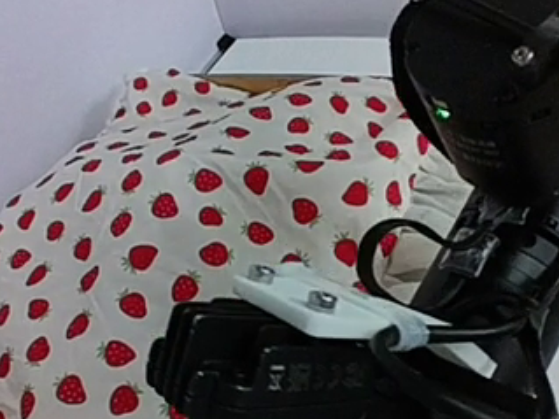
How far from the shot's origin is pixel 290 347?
0.414 ft

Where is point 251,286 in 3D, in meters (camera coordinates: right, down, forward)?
(-0.007, 0.018, 0.139)

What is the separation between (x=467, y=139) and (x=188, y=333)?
0.307ft

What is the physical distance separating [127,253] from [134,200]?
0.120 feet

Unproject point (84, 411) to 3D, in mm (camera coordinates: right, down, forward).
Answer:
(-109, 110, 306)

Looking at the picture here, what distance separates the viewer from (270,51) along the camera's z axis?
864mm

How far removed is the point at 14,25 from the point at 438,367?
0.576 metres

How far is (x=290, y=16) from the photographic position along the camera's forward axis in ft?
2.916

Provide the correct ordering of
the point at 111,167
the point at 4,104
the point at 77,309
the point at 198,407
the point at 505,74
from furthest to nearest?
the point at 4,104, the point at 111,167, the point at 77,309, the point at 505,74, the point at 198,407

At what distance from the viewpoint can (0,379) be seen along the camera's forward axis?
0.332 metres

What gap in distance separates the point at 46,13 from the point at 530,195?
0.592 metres

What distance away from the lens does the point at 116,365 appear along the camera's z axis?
320mm

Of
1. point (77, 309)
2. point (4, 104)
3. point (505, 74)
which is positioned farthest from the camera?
point (4, 104)

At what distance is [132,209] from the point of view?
1.216 feet

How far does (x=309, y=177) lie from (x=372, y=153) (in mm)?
56

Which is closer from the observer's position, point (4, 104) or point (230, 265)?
point (230, 265)

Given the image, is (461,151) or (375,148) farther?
(375,148)

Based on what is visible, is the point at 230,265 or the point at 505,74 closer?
the point at 505,74

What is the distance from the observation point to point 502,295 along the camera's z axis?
0.183 metres

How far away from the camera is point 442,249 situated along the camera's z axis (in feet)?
0.699

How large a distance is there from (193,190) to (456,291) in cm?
21.9

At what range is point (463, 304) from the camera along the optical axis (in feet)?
0.617

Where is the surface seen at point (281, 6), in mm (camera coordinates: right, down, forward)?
(0, -311, 880)
